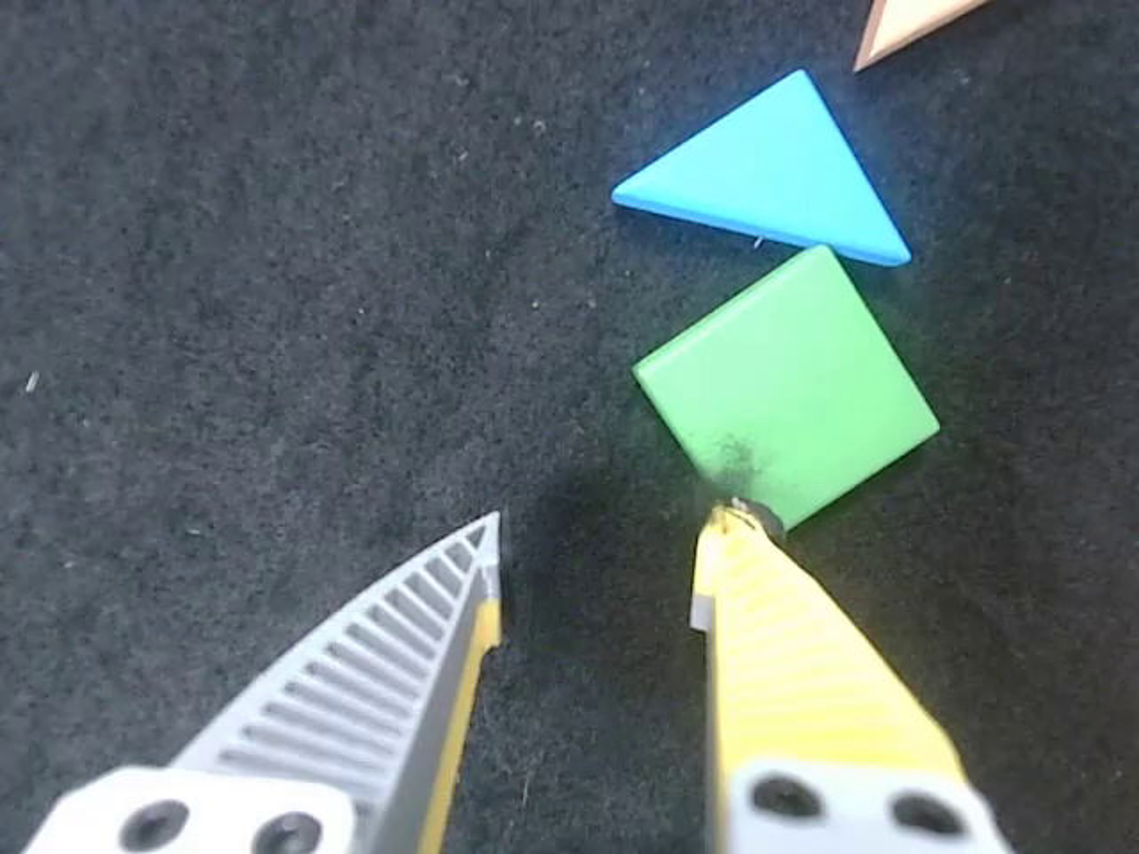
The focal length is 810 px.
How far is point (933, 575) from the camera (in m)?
0.14
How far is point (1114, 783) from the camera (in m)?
0.14
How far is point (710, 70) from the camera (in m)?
0.13
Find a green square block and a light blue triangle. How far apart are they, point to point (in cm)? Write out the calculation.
Green square block: at (789, 399), depth ≈ 12.6 cm
Light blue triangle: at (773, 169), depth ≈ 12.6 cm
Gap in the image plane ≈ 3.6 cm
Depth gap = 12.6 - 12.6 = 0.0 cm
Distance = √(gap in the image plane² + depth gap²) = √(3.6² + 0.0²) = 3.6 cm
